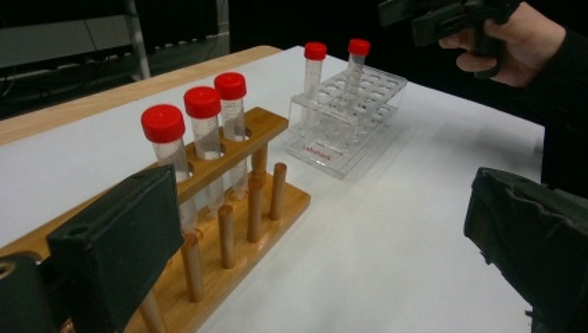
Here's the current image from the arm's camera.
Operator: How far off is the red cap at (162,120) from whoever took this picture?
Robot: 15 cm.
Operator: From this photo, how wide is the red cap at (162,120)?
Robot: 2 cm.
